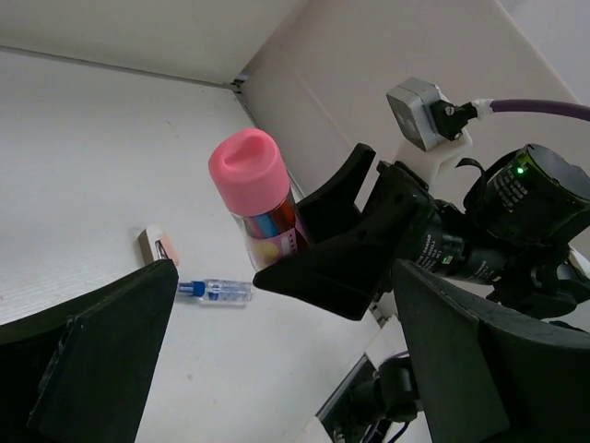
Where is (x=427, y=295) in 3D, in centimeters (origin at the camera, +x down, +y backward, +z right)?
(2.1, -11.0, 4.0)

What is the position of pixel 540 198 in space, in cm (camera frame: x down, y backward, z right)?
(-1.8, -23.5, 16.0)

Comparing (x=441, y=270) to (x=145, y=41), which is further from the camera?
(x=145, y=41)

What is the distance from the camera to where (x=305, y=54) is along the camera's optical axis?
88.0cm

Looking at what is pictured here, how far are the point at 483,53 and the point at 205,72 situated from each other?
1.941ft

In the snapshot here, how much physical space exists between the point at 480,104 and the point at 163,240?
1.417ft

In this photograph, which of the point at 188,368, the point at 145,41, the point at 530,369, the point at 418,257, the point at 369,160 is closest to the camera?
the point at 530,369

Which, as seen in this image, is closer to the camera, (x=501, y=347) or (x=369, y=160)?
(x=501, y=347)

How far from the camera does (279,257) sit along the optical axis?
24.1 cm

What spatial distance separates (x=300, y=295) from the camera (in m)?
0.249

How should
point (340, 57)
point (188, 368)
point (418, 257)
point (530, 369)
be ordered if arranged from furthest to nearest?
point (340, 57)
point (188, 368)
point (418, 257)
point (530, 369)

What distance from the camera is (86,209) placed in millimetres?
480

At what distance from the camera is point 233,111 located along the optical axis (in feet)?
2.856

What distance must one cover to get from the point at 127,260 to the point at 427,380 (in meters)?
0.459

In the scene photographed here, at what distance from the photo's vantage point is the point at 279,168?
20.1cm

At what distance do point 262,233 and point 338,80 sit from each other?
72.2 centimetres

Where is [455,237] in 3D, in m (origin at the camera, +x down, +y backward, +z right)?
(0.008, -0.263, 0.116)

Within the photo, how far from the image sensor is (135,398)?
0.113 metres

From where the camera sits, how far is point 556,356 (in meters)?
0.056

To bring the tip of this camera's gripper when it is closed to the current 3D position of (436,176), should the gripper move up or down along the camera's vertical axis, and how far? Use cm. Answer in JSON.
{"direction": "up", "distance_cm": 4.9}

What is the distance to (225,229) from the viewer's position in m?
0.643

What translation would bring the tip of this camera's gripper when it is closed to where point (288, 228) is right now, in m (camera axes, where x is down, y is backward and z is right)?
(-0.015, -0.081, 0.000)

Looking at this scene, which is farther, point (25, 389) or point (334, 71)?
point (334, 71)

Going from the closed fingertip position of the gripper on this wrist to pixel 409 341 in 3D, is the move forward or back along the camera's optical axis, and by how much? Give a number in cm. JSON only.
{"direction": "back", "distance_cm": 2.1}

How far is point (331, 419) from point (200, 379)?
0.241 m

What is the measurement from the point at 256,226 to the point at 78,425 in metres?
0.145

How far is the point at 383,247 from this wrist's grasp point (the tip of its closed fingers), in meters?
0.102
